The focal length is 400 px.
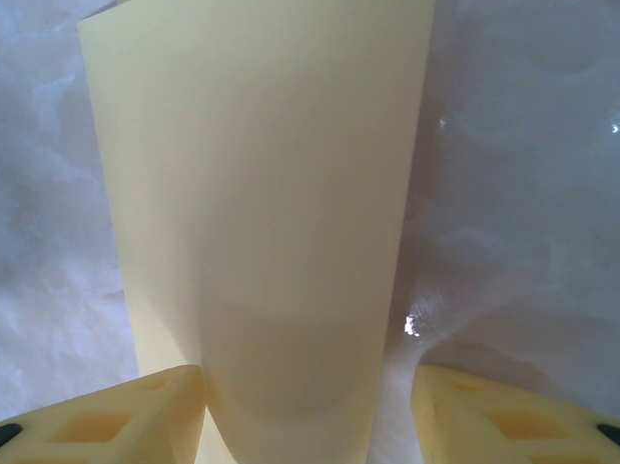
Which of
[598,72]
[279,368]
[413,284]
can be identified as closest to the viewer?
[598,72]

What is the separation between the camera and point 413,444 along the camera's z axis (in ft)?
0.31

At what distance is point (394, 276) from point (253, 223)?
35mm

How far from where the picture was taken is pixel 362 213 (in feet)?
0.27

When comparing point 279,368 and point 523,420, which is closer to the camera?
point 523,420

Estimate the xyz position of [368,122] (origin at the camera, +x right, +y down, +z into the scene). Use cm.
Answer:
(1.1, -2.1, 7.7)

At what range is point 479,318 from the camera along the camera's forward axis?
8.0cm

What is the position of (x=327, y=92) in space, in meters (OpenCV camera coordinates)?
(0.003, -0.028, 0.079)

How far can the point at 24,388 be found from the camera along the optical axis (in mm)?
165

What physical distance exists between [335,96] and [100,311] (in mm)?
104

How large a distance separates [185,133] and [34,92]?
2.10 inches

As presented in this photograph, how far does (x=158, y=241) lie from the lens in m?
0.11

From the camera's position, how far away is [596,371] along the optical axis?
0.07 m

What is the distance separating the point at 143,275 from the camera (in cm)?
11.4

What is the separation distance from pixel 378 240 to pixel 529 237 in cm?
2.8

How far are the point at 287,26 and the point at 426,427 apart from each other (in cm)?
8.8

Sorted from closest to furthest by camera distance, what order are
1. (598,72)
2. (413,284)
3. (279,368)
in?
(598,72) → (413,284) → (279,368)

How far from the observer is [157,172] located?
0.10 m

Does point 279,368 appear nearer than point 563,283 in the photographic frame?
No

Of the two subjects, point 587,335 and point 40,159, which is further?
point 40,159

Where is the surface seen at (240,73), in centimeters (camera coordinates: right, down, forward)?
(-1.5, -3.4, 8.5)

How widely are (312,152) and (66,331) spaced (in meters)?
0.12

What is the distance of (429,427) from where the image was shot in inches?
3.24
